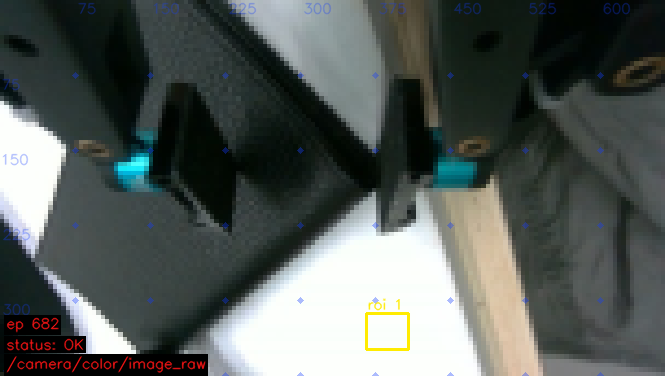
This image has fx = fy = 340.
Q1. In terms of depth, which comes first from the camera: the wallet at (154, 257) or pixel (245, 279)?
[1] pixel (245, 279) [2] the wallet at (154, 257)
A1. [1]

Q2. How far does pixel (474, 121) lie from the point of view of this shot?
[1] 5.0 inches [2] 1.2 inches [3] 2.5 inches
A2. [3]

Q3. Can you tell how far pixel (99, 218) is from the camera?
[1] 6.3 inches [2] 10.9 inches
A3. [1]

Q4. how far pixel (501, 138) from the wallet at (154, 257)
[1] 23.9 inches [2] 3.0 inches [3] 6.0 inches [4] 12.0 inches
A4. [3]

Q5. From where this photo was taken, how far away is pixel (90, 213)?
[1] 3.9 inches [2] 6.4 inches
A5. [2]

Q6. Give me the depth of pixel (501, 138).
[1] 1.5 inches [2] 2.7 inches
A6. [2]

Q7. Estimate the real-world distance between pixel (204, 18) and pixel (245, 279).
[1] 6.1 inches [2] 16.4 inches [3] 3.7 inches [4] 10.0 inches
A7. [3]

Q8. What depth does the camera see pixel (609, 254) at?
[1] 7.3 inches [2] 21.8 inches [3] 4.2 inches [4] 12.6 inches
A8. [1]

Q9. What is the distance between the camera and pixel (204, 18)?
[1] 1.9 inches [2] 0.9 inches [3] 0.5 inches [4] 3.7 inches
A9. [4]

